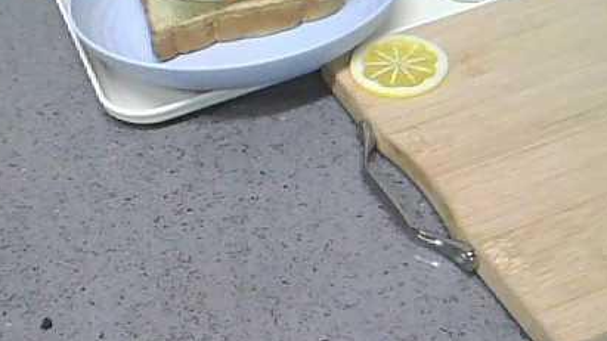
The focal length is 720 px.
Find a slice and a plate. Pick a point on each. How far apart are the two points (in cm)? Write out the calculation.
Slice: at (395, 65), depth ~ 43.4 cm
Plate: at (107, 14), depth ~ 51.6 cm
Offset in the image plane ~ 19.6 cm
Depth offset = 51.6 - 43.4 = 8.2 cm
Straight-line distance = sqrt(offset in the image plane**2 + depth offset**2) = sqrt(19.6**2 + 8.2**2) = 21.2 cm
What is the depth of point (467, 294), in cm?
34.9
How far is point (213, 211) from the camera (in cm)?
40.3
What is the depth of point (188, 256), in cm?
38.4
